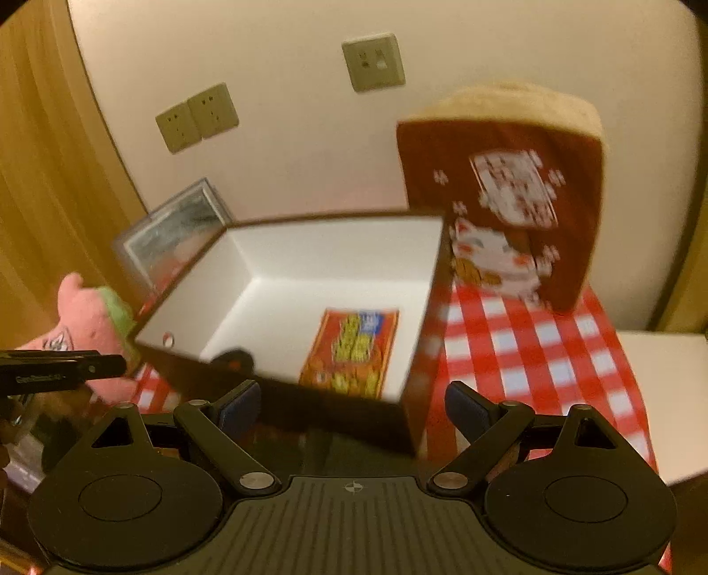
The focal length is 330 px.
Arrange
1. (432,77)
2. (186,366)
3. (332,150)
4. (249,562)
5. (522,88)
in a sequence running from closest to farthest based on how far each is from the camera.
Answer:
(249,562)
(186,366)
(522,88)
(432,77)
(332,150)

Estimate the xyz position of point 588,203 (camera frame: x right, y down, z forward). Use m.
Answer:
(0.221, -0.097, 0.243)

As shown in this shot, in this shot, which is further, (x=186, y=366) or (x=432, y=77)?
(x=432, y=77)

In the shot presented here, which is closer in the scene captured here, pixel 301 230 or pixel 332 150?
pixel 301 230

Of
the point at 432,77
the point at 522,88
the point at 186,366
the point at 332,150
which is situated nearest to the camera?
the point at 186,366

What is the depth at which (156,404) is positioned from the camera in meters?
0.397

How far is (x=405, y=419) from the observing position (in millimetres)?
219

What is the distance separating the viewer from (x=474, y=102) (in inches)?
11.82

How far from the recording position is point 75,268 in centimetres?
43.9

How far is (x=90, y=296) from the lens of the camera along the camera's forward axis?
400mm

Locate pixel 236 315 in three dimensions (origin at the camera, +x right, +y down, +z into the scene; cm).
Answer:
(-18.5, 1.5, 49.9)

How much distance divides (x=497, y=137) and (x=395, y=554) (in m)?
0.327

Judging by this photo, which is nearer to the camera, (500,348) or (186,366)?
(186,366)

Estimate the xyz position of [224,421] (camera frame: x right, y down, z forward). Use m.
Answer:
(-0.042, 0.037, 0.097)

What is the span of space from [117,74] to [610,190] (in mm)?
1024

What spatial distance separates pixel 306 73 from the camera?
436mm

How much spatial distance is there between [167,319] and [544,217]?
0.467 m

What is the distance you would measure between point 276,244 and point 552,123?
15.62 inches

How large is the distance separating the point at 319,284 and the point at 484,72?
44.0 centimetres

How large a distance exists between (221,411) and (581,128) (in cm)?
33.3

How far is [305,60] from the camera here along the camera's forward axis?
0.420 metres

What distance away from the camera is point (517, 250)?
0.334m

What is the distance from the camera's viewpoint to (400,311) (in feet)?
1.378
